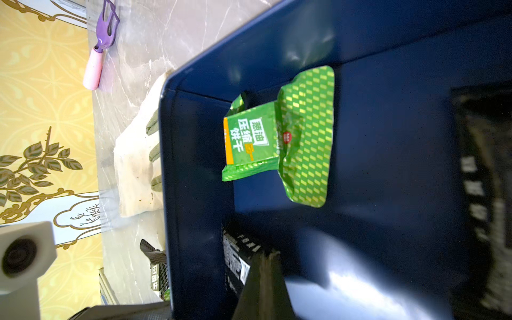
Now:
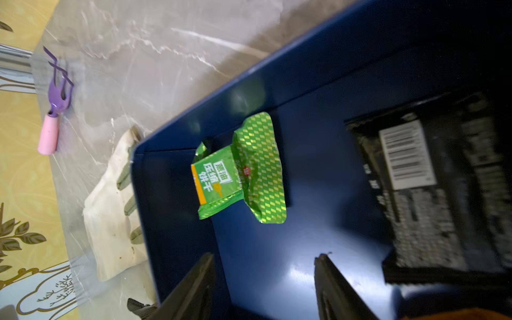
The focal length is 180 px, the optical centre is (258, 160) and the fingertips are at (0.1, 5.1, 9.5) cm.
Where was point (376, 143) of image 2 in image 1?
[504, 128]
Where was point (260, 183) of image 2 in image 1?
[299, 156]
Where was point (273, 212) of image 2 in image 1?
[309, 192]
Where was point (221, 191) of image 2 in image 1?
[252, 154]
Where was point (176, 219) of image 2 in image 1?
[197, 175]
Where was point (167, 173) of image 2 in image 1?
[196, 122]
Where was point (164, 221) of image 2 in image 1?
[185, 175]
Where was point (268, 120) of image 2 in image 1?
[329, 78]
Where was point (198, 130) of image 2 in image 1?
[237, 79]
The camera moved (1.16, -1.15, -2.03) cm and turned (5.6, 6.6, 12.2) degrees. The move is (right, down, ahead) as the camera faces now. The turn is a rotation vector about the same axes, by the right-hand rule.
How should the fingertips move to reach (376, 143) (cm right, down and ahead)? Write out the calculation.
Same point in image 1: (504, 128)
Lens distortion: small
Without the rotation = (504, 128) rotated by (-5.6, -6.6, -12.2) degrees = (440, 107)
Disparity in x = 440 - 376 = 64 px
Pixels from centre = 440 - 258 = 182 px
Depth = (focal length × move right - pixels from centre × move ahead) / disparity = (180 × 1.16 - 182 × (-2.03)) / 64 = (208.8 - (-369.46)) / 64 = 578.26 / 64 = 9.0 cm
Right of the camera = (x - centre x) × depth / focal length = (376 - 258) × 9.0 / 180 = 5.9 cm
Down from the camera = (y - centre y) × depth / focal length = (143 - 160) × 9.0 / 180 = -0.8 cm
Offset = (right, down, depth) - fingertips = (5.9, -0.8, 9.0) - (0.1, 5.1, 9.5) = (5.8, -5.9, -0.5) cm
Is that point where the fingertips would close? no
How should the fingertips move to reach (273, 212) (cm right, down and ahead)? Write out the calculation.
Same point in image 1: (309, 192)
Lens distortion: small
Without the rotation = (309, 192) rotated by (-5.6, -6.6, -12.2) degrees = (295, 200)
Disparity in x = 295 - 273 = 22 px
Pixels from centre = 295 - 258 = 37 px
Depth = (focal length × move right - pixels from centre × move ahead) / disparity = (180 × 1.16 - 37 × (-2.03)) / 22 = (208.8 - (-75.11)) / 22 = 283.91 / 22 = 12.9 cm
Right of the camera ≈ 1.0 cm
Down from the camera ≈ 3.5 cm
Offset = (right, down, depth) - fingertips = (1.0, 3.5, 12.9) - (0.1, 5.1, 9.5) = (0.9, -1.6, 3.4) cm
Is that point where the fingertips would close? no
